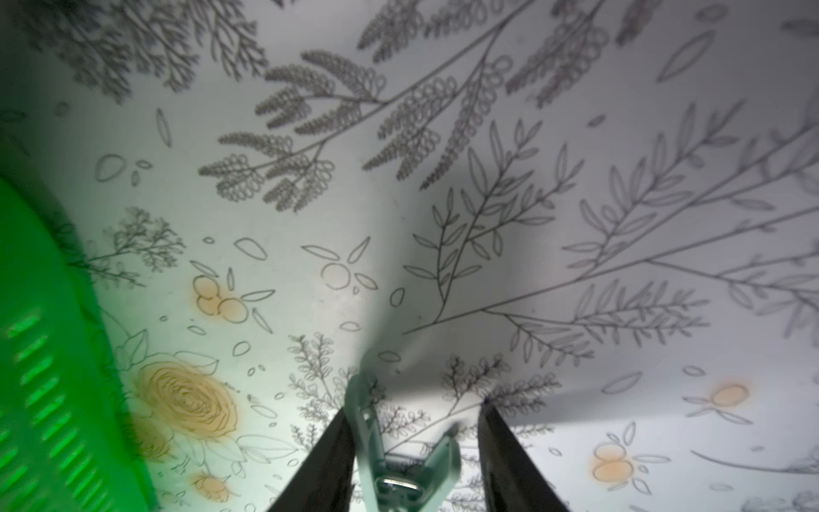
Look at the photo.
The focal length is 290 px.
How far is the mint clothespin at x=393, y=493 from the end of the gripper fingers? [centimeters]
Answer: The gap is 3.7 cm.
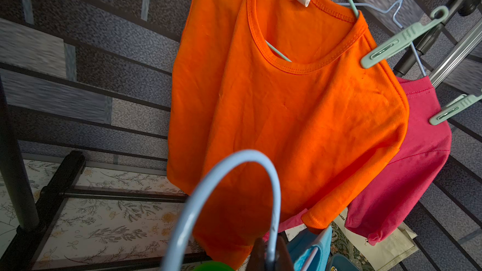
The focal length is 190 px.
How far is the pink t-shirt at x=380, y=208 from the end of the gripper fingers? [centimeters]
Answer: The gap is 35.6 cm.
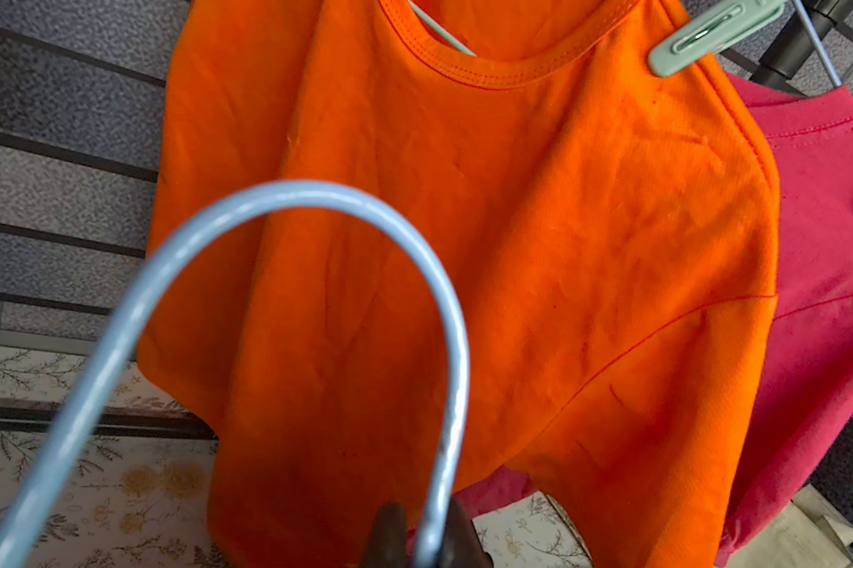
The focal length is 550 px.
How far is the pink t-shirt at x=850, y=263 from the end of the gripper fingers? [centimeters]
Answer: The gap is 35.3 cm.
